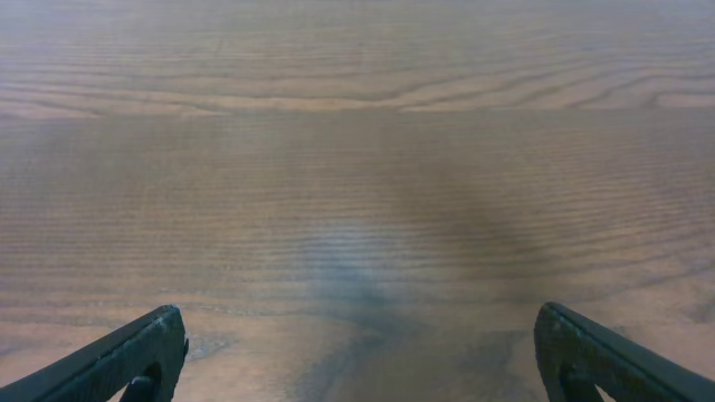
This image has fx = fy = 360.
Query: Is distance camera to the point at (512,137) smaller than 20cm? Yes or no?
Result: No
Query: Estimate the camera's range to the point at (491,67).
Result: 33.3cm
Query: What's the camera's distance to the point at (53,178)?
Result: 25.4cm
